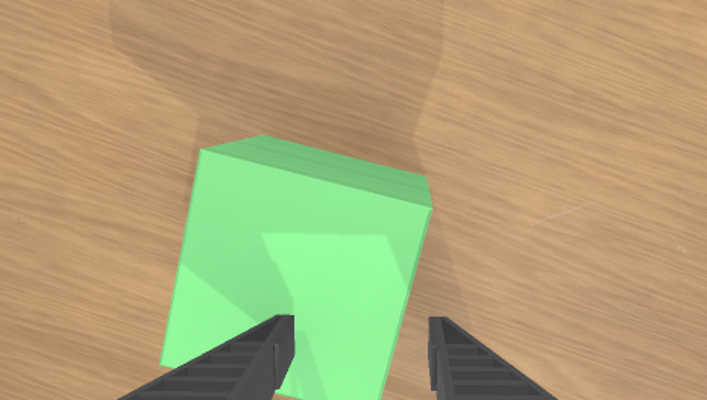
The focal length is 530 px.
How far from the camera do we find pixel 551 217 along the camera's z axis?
0.590 feet

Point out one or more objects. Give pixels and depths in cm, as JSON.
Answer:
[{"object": "block", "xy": [301, 262], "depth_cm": 13.2}]

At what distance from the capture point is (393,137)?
18.1cm

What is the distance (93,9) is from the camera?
0.607 ft

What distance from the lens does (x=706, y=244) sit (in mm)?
175

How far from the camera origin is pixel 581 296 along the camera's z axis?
18.4 cm

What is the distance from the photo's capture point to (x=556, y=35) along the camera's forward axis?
0.554 feet

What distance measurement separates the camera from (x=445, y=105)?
0.177m

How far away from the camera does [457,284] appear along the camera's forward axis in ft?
0.617
